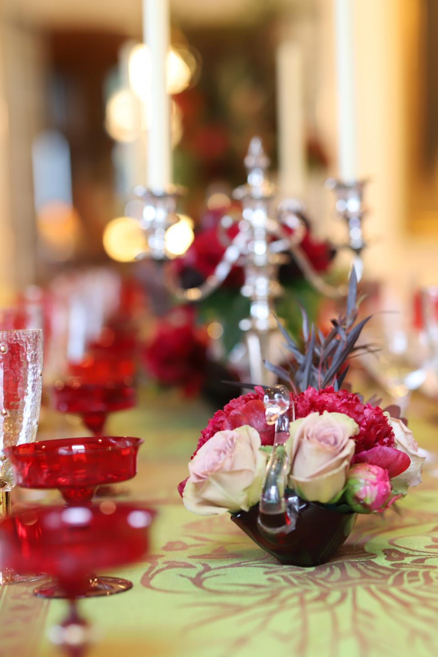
### How much distance lies between the dark foliage sprig at (324, 347) and the red glass dish at (75, 464), point to point?
About 24.1 cm

### Please estimate how far pixel (292, 472) lies from the dark glass bowl at (305, 534).
About 5.1 cm

### Is the dark foliage sprig in front of the silver candelabra, as seen from the camera? Write 1 for yes and 0 for no.
1

